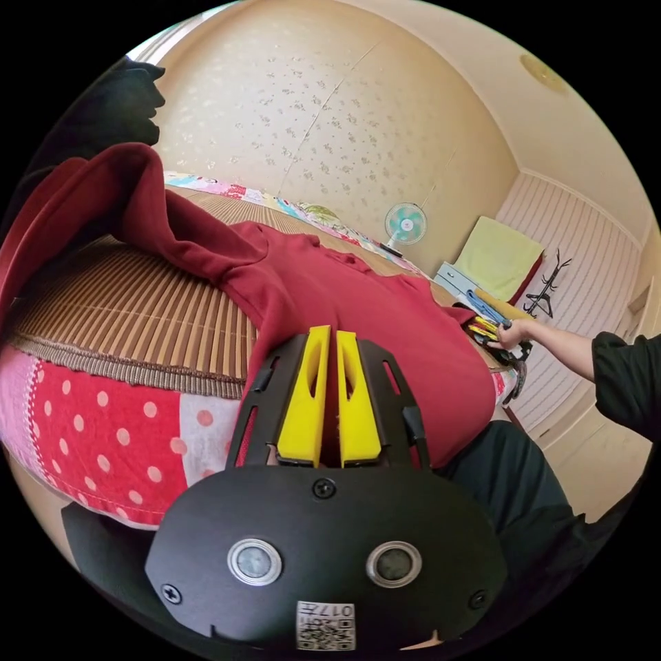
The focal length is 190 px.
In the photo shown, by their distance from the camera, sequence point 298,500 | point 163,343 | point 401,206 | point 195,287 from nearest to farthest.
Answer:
point 298,500 → point 163,343 → point 195,287 → point 401,206

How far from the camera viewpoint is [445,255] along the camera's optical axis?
8.015 feet

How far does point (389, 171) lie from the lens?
148.6cm

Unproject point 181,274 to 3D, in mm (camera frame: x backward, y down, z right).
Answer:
(-175, -72, -171)

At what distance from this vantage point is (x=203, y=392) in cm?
10.4

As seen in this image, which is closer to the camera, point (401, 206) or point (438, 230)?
point (401, 206)

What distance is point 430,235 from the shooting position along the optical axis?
212.5cm

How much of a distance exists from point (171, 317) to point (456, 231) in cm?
318.8

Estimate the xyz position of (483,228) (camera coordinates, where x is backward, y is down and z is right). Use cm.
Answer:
(-207.7, -162.3, 224.5)

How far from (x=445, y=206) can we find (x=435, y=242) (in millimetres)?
515

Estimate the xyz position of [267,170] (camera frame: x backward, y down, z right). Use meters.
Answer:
(-1.219, -1.408, -0.542)

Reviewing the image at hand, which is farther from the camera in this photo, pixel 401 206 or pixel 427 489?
pixel 401 206

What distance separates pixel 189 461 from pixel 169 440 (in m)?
0.017

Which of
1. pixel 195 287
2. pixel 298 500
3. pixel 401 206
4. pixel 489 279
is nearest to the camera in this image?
pixel 298 500

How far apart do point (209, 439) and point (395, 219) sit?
2.045 metres

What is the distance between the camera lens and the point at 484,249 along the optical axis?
2.106 meters

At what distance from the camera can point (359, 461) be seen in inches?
2.36

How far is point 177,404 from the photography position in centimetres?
9.1

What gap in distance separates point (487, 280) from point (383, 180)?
1.908 m

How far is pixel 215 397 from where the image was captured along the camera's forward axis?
0.107 m

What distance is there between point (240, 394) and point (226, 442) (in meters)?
0.033

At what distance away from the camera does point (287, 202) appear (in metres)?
1.415

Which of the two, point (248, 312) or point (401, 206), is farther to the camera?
point (401, 206)
